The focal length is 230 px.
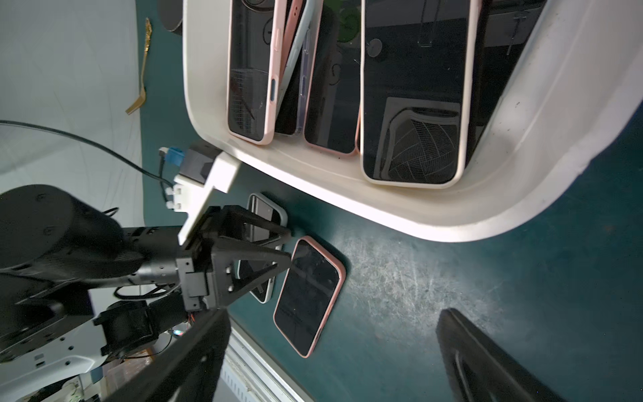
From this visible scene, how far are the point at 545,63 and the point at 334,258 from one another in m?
0.235

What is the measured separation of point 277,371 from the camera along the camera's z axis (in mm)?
352

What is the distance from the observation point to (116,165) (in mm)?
576

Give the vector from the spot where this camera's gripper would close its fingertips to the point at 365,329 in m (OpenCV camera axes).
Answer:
(0.042, 0.089, 0.159)

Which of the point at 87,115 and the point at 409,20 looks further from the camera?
the point at 87,115

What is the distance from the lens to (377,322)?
9.65 inches

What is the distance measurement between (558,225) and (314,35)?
264 millimetres

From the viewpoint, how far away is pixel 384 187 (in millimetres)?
175

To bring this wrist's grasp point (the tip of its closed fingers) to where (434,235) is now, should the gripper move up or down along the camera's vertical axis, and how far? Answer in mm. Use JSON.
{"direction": "up", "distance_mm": 30}

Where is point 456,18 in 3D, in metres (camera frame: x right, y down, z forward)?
(0.080, -0.103, 0.140)

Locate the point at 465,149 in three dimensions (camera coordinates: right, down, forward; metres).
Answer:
(0.090, -0.029, 0.147)

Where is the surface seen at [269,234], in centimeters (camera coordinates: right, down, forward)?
(-6.9, 4.3, 27.2)

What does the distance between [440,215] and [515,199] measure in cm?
3.6

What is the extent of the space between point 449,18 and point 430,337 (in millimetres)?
243

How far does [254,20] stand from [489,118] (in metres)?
0.231

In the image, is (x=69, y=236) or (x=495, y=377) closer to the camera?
(x=495, y=377)

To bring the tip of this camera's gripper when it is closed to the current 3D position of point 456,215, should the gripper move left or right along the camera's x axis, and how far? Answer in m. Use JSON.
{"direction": "right", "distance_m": 0.075}

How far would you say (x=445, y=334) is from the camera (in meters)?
0.084

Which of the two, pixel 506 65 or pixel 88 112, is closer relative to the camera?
pixel 506 65

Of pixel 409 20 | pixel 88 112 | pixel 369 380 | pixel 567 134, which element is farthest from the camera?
pixel 88 112

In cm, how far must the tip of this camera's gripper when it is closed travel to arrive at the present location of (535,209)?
10.9

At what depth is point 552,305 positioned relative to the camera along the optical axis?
0.545 feet

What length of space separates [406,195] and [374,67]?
0.093 meters

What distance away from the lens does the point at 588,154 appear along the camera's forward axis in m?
0.096

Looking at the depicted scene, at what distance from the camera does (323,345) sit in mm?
292

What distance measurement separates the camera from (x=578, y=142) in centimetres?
9.7

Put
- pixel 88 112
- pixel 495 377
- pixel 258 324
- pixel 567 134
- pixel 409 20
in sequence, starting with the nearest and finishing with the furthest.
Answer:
pixel 495 377
pixel 567 134
pixel 409 20
pixel 258 324
pixel 88 112
